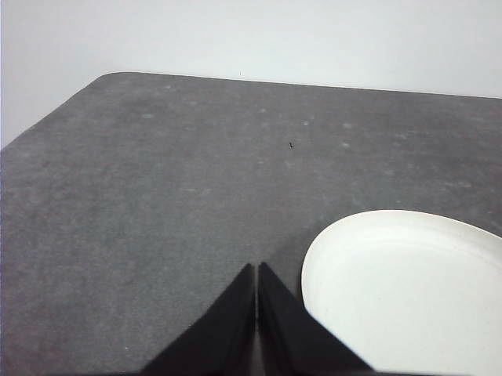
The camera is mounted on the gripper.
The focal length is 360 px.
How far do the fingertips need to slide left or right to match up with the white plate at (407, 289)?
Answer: I'd say 116 millimetres to the right.
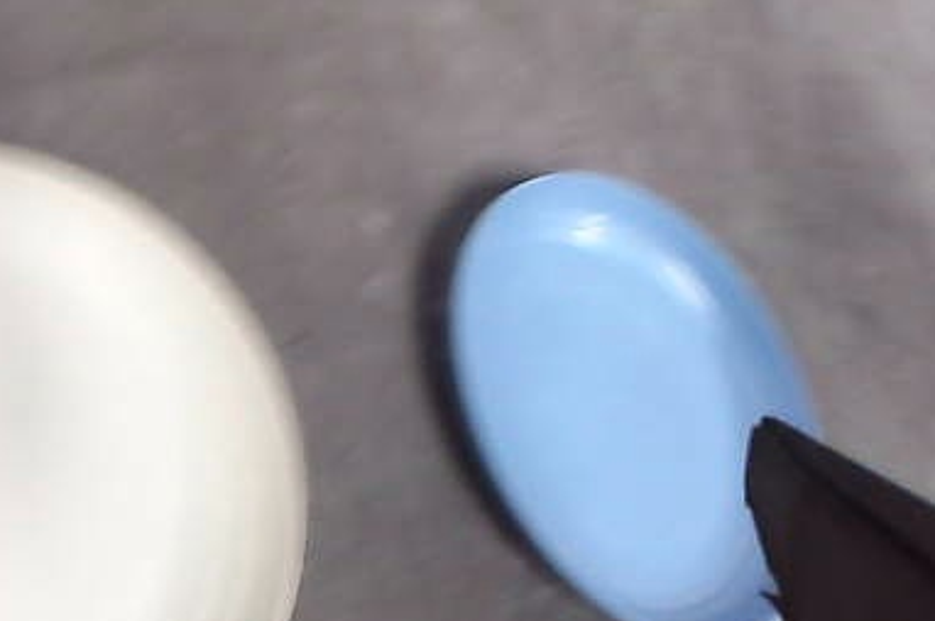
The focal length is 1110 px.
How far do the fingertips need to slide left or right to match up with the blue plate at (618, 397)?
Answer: I'd say 117 millimetres to the right.
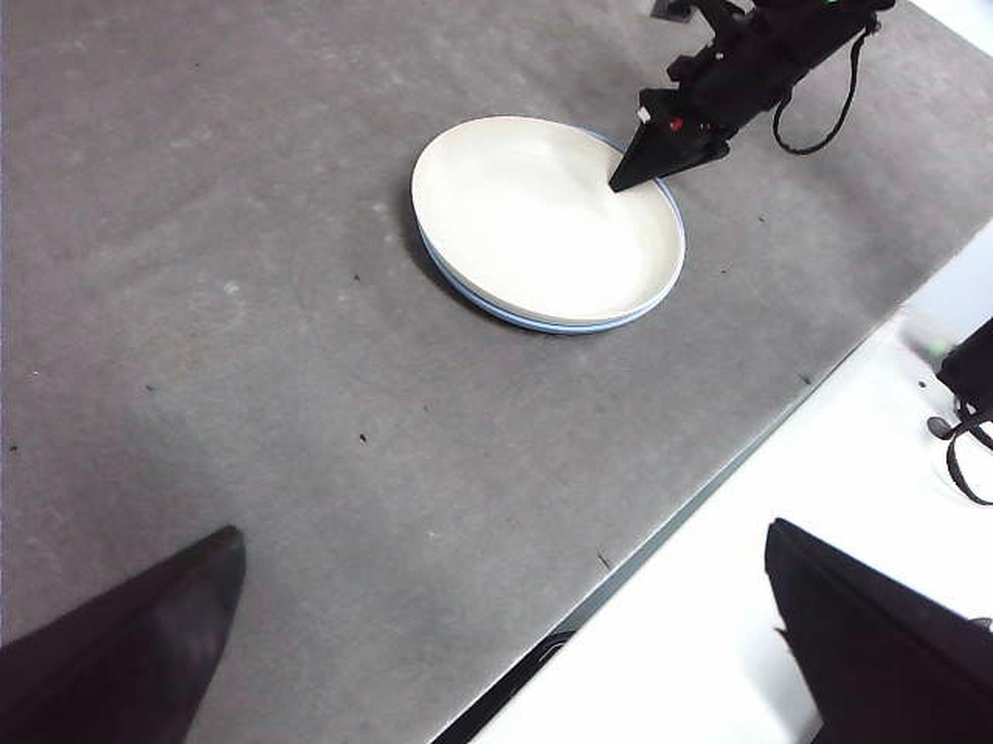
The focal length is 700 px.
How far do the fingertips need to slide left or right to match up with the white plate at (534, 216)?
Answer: I'd say 19 millimetres to the right.
